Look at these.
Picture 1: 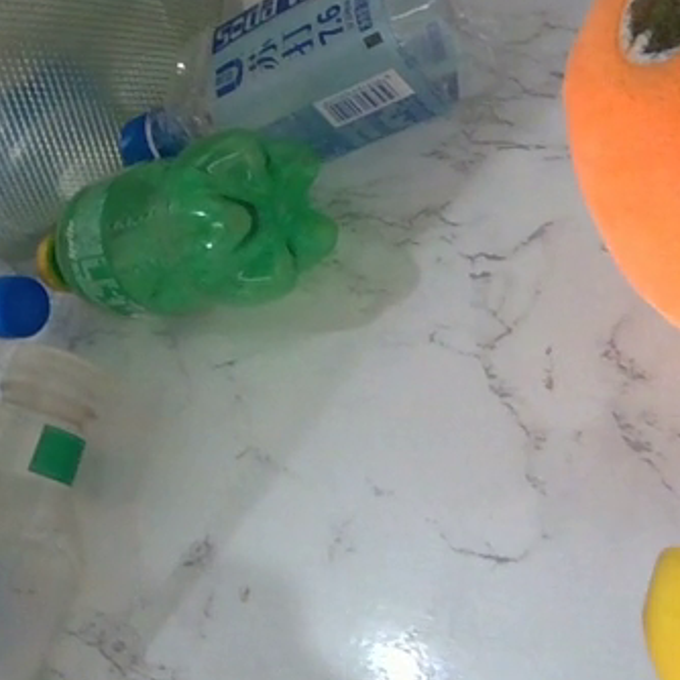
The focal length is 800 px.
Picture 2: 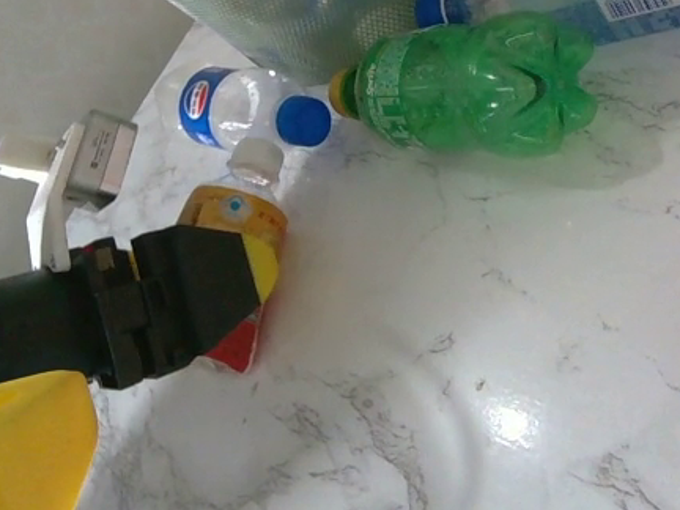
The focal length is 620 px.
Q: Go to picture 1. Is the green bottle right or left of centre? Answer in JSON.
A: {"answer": "left"}
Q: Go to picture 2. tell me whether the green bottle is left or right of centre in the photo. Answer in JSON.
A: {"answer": "right"}
